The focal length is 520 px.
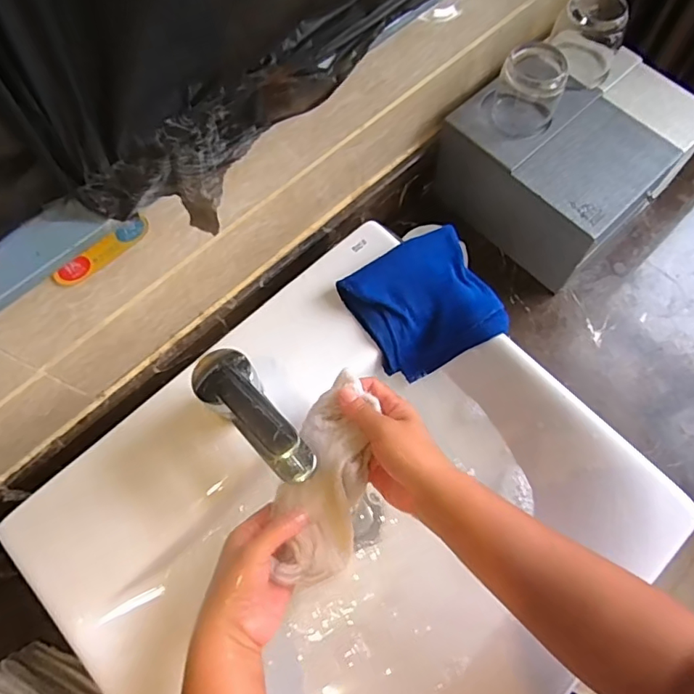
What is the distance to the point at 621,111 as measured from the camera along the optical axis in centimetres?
61.5

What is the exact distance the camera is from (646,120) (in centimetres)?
60.6

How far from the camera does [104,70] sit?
0.27 metres

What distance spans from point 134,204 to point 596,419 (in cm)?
42.1

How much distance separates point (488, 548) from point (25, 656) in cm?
46.2

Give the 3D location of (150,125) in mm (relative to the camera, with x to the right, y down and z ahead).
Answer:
(-117, -133, 321)

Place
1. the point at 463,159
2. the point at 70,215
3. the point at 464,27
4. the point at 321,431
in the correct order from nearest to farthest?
the point at 70,215 → the point at 321,431 → the point at 464,27 → the point at 463,159

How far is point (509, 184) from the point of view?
1.958 feet

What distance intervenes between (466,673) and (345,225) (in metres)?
0.47

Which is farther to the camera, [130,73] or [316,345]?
[316,345]

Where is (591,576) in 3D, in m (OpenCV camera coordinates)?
(0.167, 0.157, 0.343)

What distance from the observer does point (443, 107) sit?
0.63 metres

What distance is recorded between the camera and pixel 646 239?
69.0cm

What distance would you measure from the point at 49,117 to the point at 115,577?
0.37 metres

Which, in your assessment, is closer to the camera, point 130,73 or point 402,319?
point 130,73

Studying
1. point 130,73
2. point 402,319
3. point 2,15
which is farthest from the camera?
point 402,319

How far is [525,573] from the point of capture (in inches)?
14.03

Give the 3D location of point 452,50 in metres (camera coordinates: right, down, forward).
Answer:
(0.119, -0.332, 0.572)

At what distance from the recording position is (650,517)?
0.45 meters

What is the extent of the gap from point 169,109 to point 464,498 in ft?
1.08

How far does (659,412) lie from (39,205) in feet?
2.15

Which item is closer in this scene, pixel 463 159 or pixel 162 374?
pixel 162 374

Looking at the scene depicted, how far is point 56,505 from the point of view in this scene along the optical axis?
0.47 metres
